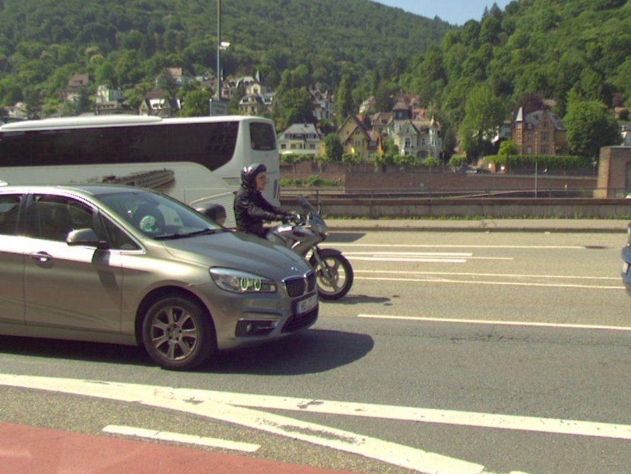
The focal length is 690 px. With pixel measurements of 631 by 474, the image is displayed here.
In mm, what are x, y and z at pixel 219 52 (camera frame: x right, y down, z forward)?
(-3498, -6516, 24881)

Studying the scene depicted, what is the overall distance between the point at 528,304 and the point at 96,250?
532cm

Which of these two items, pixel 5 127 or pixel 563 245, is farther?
pixel 5 127

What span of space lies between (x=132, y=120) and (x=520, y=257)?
466 inches

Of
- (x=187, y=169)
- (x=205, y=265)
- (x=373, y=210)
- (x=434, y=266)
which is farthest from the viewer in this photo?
(x=373, y=210)

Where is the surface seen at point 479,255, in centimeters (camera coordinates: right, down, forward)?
(375, 39, 1583)

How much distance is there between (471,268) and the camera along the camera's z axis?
42.0ft

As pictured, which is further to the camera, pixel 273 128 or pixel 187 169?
pixel 273 128

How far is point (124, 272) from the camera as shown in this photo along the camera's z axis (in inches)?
231

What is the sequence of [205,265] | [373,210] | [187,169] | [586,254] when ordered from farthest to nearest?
[373,210] → [187,169] → [586,254] → [205,265]

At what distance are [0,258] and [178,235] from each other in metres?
1.60

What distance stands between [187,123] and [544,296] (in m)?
13.1

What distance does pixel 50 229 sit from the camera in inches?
270

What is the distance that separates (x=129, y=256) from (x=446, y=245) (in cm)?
1366

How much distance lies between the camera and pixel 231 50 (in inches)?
969

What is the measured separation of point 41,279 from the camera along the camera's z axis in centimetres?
620

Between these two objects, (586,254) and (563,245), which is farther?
(563,245)

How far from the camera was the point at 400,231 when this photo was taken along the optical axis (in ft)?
70.2

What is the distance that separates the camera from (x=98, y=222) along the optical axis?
742 centimetres

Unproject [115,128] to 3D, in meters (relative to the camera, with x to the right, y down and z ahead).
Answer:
(-5.95, -3.13, 20.56)

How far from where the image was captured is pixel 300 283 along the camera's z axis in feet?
20.1

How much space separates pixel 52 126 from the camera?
833 inches

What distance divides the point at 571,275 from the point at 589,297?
2208 millimetres
